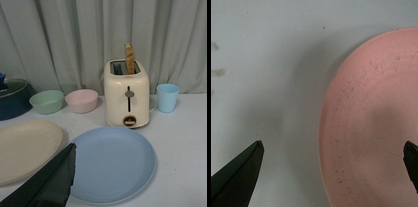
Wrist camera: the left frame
how far forward along the tool axis is the blue plate at (110, 164) relative to the finger tips
Reply in plain English.
Along the gripper's pointing direction, the blue plate at (110, 164) lies ahead of the fingertips by 0.215m.
How should I move — left/right, up/down — so the gripper aims at the blue plate at (110, 164)? Reply in plain English.
Along its own axes, the gripper should go toward the blue plate at (110, 164) by 0.045m to the left and 0.264m down.
